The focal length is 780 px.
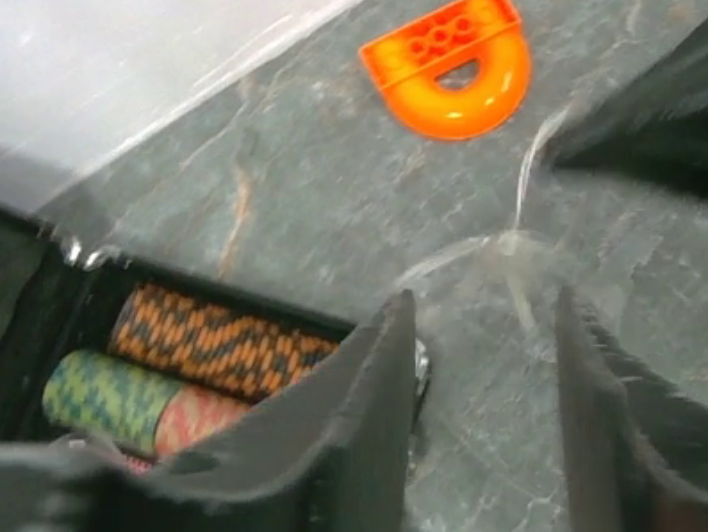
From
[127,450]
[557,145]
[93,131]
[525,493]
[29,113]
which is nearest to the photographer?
[557,145]

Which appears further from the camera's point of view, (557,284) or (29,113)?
(29,113)

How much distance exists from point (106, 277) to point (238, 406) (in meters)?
0.389

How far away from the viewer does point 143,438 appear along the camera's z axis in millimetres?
426

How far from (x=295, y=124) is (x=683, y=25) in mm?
254

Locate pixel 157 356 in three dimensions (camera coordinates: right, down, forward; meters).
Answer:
(-0.102, 0.047, 0.445)

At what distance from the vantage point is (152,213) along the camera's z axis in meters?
0.512

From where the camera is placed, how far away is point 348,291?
0.463 metres

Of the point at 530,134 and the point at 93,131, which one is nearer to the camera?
the point at 530,134

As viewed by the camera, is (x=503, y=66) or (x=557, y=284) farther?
(x=503, y=66)

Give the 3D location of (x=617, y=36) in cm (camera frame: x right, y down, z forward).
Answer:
(16.5, -14.5, 45.9)

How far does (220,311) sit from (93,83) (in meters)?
0.155

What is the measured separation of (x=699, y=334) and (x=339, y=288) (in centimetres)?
20.7

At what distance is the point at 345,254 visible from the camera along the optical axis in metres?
0.470

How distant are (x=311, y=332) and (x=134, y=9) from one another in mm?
203

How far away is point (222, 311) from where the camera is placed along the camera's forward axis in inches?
17.55

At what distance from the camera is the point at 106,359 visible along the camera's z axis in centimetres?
45.1

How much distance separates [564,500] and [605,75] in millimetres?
251

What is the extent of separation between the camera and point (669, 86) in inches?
9.73

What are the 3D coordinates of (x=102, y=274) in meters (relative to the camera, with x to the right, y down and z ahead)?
(-0.137, 0.003, 0.466)

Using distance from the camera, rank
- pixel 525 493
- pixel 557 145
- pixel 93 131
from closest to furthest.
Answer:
pixel 557 145, pixel 525 493, pixel 93 131

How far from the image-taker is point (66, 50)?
447 mm

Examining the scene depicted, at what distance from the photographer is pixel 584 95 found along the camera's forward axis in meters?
0.455
